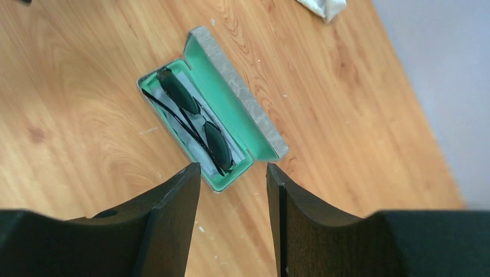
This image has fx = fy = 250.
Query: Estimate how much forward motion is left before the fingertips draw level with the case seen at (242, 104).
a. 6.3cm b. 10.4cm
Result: b
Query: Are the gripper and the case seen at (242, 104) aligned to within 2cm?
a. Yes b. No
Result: b
